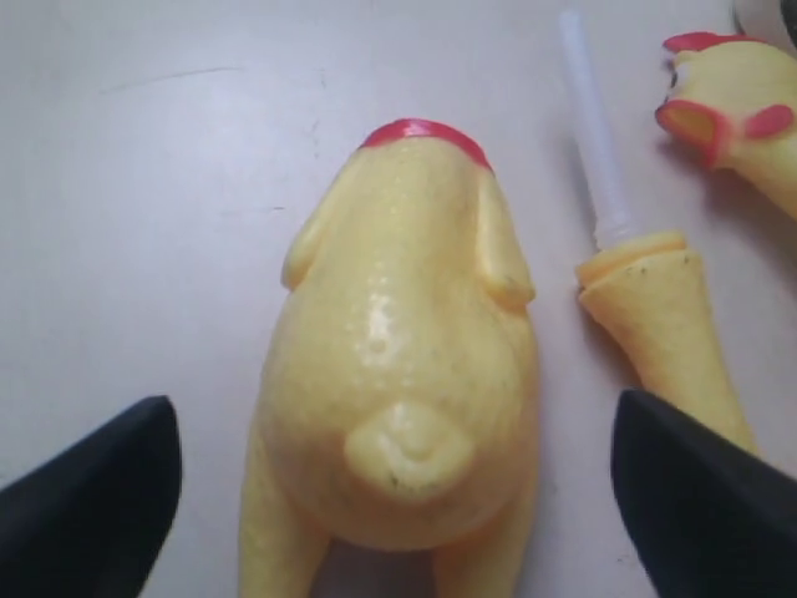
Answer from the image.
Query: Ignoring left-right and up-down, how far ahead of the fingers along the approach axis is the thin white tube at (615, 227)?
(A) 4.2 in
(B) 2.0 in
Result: A
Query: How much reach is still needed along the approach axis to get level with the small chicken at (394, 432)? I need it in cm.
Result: 0.8 cm.
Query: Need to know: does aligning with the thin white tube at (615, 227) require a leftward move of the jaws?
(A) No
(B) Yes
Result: A
